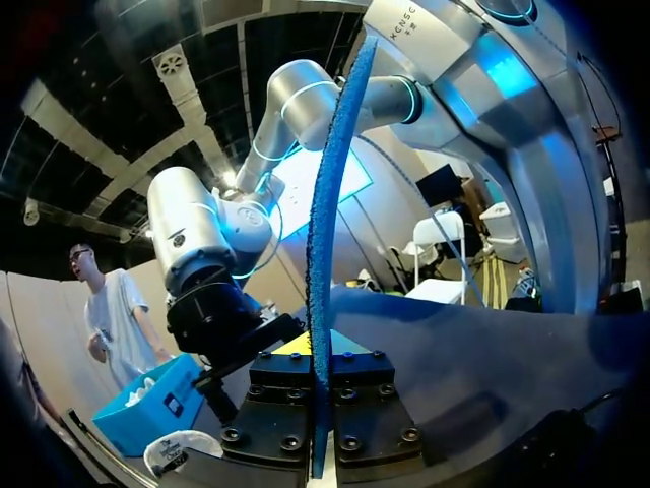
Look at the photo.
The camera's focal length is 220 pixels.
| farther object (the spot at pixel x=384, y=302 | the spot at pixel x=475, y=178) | The spot at pixel x=475, y=178 |
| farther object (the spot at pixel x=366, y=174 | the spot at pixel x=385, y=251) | The spot at pixel x=385, y=251 |
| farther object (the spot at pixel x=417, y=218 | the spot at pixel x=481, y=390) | The spot at pixel x=417, y=218 |
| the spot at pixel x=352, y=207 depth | 2.19 metres |
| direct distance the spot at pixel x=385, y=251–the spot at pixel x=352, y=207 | 0.56 metres |
